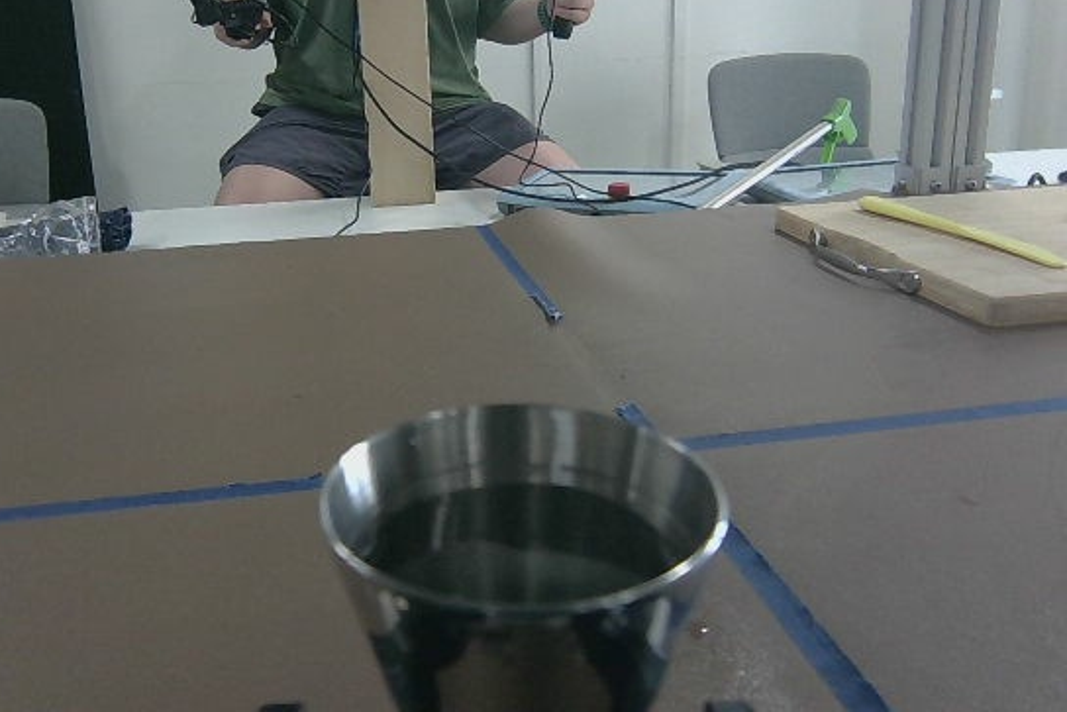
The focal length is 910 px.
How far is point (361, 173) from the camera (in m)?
1.58
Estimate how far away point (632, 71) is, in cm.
270.6
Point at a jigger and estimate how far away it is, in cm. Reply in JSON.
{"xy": [524, 546], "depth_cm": 20.2}
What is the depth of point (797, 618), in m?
0.26
